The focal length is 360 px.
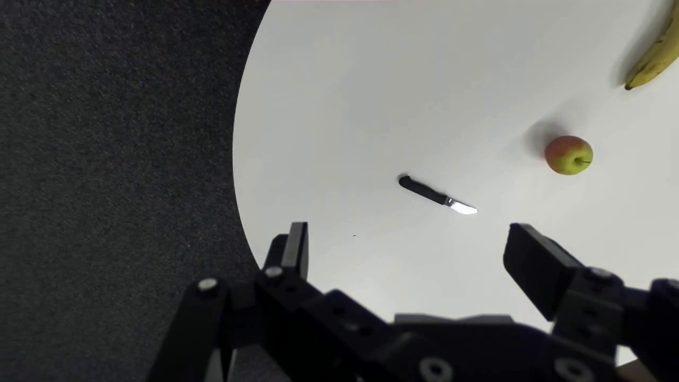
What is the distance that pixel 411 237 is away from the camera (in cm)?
75.2

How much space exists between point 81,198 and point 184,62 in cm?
75.1

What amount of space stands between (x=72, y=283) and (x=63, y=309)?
0.183m

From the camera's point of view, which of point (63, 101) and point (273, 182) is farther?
point (63, 101)

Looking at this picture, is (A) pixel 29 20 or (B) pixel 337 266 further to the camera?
(A) pixel 29 20

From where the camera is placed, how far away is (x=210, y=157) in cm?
144.1

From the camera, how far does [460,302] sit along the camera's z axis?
829 millimetres

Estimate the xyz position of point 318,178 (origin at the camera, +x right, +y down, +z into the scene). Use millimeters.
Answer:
(-30, -23, 692)

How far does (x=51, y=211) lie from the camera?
1539 millimetres

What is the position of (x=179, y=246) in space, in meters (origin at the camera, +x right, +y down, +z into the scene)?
(-0.691, 0.253, 1.625)

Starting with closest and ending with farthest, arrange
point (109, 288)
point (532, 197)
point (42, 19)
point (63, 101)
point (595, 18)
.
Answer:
point (595, 18), point (532, 197), point (42, 19), point (63, 101), point (109, 288)

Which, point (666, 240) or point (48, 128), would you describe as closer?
point (666, 240)

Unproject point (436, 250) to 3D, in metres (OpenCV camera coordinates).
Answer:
(0.217, 0.126, 0.765)

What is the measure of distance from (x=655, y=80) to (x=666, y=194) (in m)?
0.238

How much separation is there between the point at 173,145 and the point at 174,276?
2.134 ft

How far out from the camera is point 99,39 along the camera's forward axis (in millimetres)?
1250

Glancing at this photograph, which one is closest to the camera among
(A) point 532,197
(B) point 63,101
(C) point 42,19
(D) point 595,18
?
(D) point 595,18

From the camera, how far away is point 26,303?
1753mm

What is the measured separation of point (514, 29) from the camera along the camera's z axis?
1.908 feet

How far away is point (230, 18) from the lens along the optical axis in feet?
4.029

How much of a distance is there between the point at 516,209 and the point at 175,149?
1.225 metres

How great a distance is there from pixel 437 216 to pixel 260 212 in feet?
1.164

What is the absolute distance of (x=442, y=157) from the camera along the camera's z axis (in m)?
0.674
